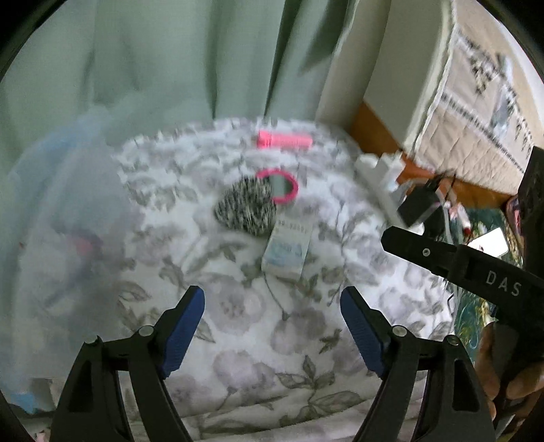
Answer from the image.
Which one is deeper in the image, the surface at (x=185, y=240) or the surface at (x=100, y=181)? The surface at (x=185, y=240)
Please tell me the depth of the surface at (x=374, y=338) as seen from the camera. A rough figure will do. 70 millimeters
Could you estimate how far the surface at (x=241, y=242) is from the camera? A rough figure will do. 265 millimeters
